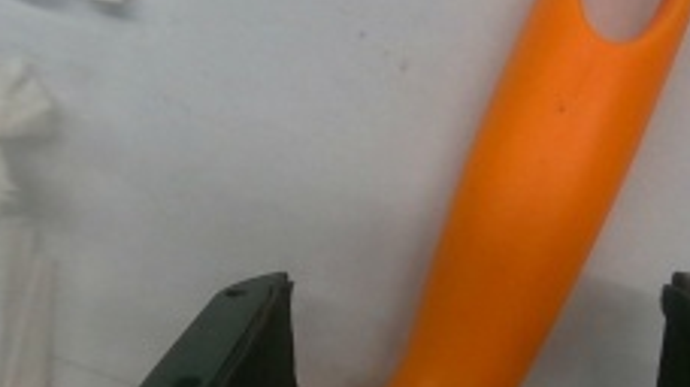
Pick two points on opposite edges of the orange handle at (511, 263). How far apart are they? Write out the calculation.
Real span ≈ 2.2 cm
Edges: (446, 228), (566, 293)
Apparent span = √((566 - 446)² + (293 - 228)²) = 136 px
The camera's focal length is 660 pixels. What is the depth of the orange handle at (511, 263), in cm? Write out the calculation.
Distance = focal length × real span / apparent span = 660 × 2.2 / 136 = 10.7 cm
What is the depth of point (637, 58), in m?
0.100
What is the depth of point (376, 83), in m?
0.115
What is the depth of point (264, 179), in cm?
11.7
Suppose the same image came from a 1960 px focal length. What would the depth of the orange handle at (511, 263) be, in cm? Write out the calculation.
Distance = focal length × real span / apparent span = 1960 × 2.2 / 136 = 31.7 cm
